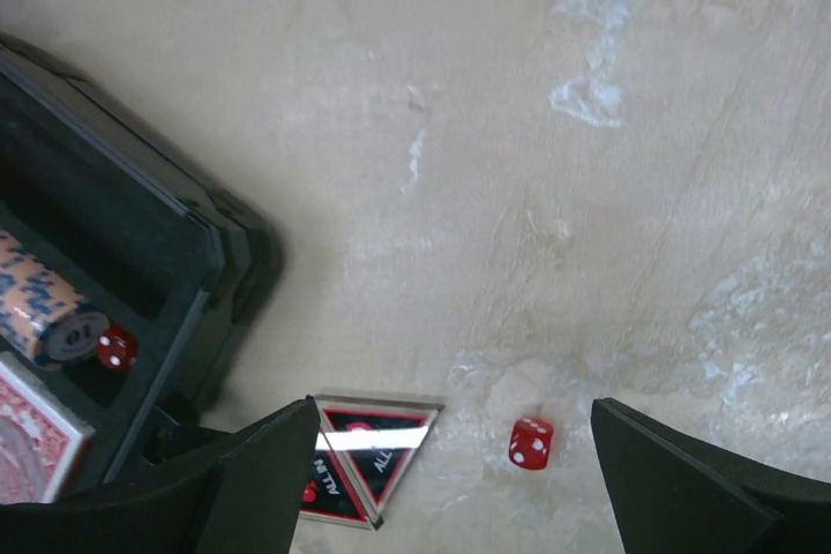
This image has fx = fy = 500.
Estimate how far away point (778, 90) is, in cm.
19.5
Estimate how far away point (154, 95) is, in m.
0.276
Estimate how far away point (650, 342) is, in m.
0.217
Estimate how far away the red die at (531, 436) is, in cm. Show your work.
Real size ≈ 2.2 cm
Edge pixels: (526, 467), (535, 417)
Size in the image = √((535 - 526)² + (467 - 417)²) = 51 px
Depth = focal length × real size / size in the image = 500 × 2.2 / 51 = 21.6 cm
